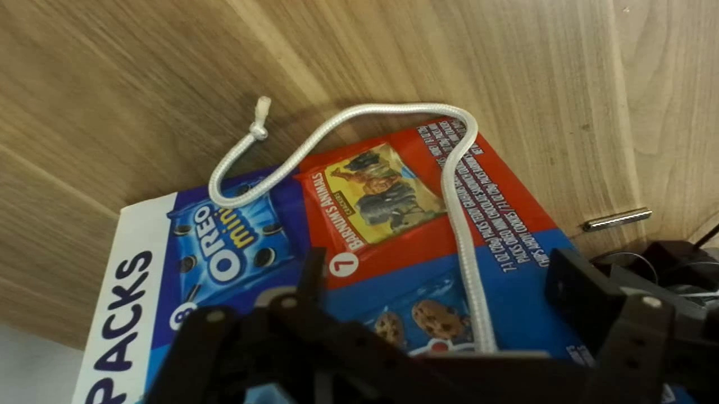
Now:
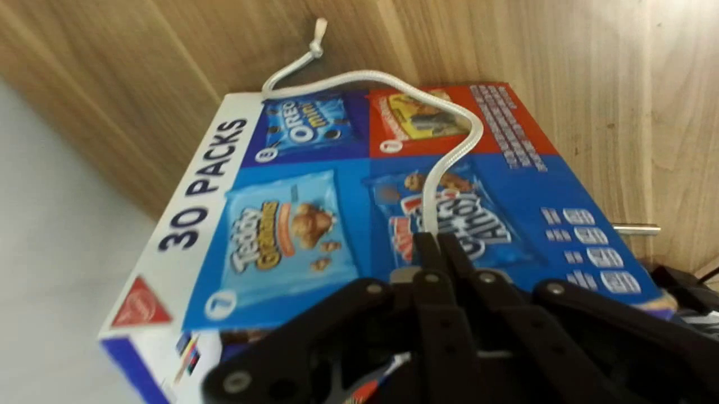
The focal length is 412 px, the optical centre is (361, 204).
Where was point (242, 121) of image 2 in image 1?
[146, 255]
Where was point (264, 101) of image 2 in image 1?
[170, 212]
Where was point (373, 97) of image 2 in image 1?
[305, 176]
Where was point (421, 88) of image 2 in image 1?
[360, 146]
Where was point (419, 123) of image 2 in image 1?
[371, 212]
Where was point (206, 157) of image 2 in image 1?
[107, 331]
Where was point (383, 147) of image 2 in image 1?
[334, 268]
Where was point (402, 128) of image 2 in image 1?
[351, 226]
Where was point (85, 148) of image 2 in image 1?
out of view
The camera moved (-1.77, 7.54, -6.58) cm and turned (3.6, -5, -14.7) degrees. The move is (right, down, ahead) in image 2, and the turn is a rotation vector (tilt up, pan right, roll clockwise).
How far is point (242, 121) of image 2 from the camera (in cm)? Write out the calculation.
Match in image 1: (146, 255)
Lens distortion: small
Without the rotation = (146, 255) rotated by (-3.6, 5, 14.7) degrees = (180, 229)
Parallax in y = 229 - 121 = 108 px
Pixels from centre = 229 - 204 = 25 px
Depth = (focal length · move down - pixels from centre · move ahead) / parallax = (412 · 7.54 - 25 · (-6.58)) / 108 = (3106.48 - (-164.5)) / 108 = 3270.98 / 108 = 30.3 cm
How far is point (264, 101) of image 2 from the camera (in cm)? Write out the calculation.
Match in image 1: (170, 212)
Lens distortion: small
Without the rotation = (170, 212) rotated by (-3.6, 5, 14.7) degrees = (213, 194)
Parallax in y = 194 - 101 = 93 px
Pixels from centre = 194 - 204 = -10 px
Depth = (focal length · move down - pixels from centre · move ahead) / parallax = (412 · 7.54 - (-10) · (-6.58)) / 93 = (3106.48 - 65.8) / 93 = 3040.68 / 93 = 32.7 cm
